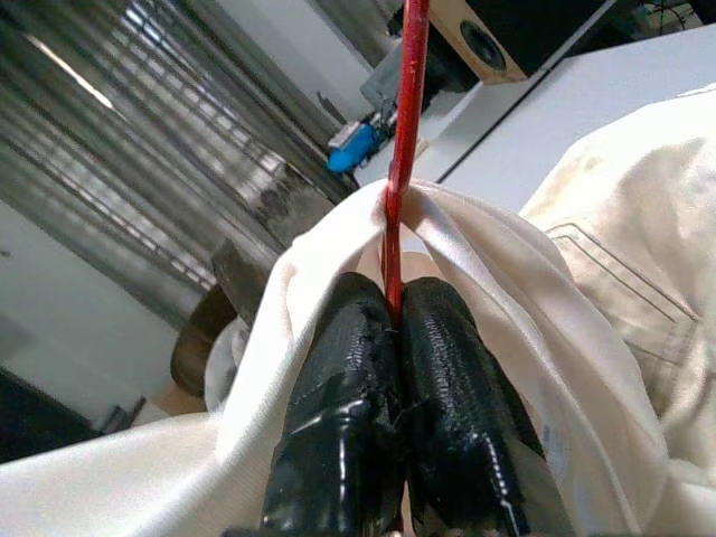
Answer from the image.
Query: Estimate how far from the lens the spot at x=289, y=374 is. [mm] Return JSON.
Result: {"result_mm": 81}
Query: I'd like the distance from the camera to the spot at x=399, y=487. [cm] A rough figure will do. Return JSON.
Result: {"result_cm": 6}
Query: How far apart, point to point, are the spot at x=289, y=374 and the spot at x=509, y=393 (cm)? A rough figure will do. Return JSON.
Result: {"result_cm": 4}
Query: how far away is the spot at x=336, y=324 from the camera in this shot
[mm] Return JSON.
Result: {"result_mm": 73}
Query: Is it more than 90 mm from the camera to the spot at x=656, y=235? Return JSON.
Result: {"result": true}
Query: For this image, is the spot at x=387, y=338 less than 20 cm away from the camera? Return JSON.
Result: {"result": true}
